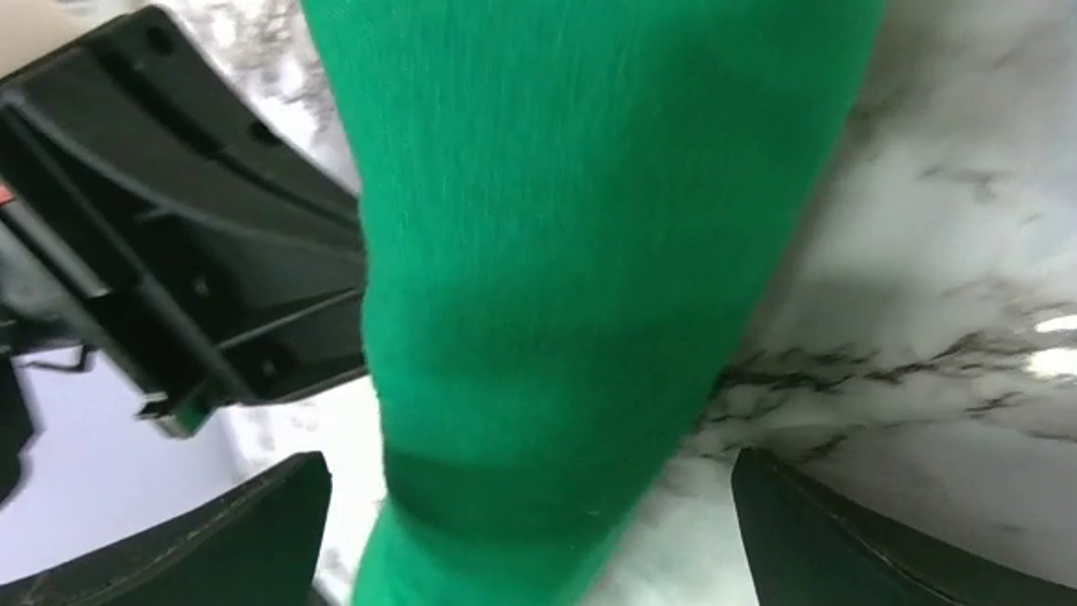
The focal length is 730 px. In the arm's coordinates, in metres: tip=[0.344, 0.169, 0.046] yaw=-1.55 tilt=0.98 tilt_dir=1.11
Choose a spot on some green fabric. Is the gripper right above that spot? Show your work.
Green fabric: at (595, 111)
Going straight down, the gripper lands at: (531, 469)
Offset right in the picture ≈ 0.038 m
Offset up in the picture ≈ 0.074 m
Picture right, in the arm's axes = (cos(yaw), sin(yaw)) = (cos(-1.55), sin(-1.55)) = (0.021, -1.000)
Picture up, in the arm's axes = (-sin(yaw), cos(yaw)) = (1.000, 0.021)
Move = offset right * picture right + offset up * picture up = 0.038 * (0.021, -1.000) + 0.074 * (1.000, 0.021) = (0.075, -0.036) m
New position = tip + move = (0.344, 0.169) + (0.075, -0.036) = (0.419, 0.133) m
Distance to move = sqrt(0.075^2 + (-0.036)^2) = 0.083 m
Lined up (within 0.02 m)? 0.083 >= 0.02, so no
